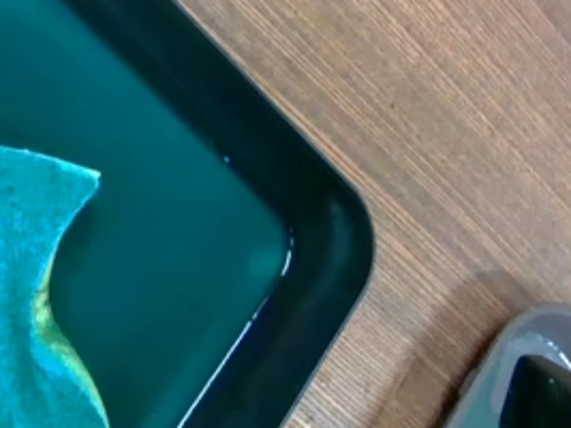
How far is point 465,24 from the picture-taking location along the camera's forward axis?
1.109 feet

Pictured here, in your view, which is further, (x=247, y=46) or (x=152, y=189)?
(x=247, y=46)

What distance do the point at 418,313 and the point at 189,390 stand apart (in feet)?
0.364

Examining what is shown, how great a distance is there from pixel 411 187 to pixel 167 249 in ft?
0.394

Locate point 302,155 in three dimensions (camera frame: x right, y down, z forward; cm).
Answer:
(0.5, -2.0, 23.2)

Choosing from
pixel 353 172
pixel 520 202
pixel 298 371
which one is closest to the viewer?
pixel 298 371

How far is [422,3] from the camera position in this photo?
32.3cm

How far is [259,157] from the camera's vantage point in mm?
238

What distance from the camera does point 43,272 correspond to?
0.186 m

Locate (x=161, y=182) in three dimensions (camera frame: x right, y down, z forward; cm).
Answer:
(-4.4, -1.1, 24.0)

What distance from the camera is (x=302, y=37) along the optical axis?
0.932 feet

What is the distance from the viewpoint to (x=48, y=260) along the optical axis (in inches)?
7.39

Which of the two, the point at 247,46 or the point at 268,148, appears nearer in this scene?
the point at 268,148

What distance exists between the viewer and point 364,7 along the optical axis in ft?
0.998

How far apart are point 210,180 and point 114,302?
2.18 inches

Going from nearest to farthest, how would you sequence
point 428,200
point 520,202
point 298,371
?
point 298,371, point 428,200, point 520,202

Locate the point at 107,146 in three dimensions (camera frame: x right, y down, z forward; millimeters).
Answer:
(-61, -23, 230)

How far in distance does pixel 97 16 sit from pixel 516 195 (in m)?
0.217

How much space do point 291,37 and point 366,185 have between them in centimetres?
6.8

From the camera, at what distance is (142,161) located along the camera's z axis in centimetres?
23.7

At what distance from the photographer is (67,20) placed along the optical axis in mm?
223
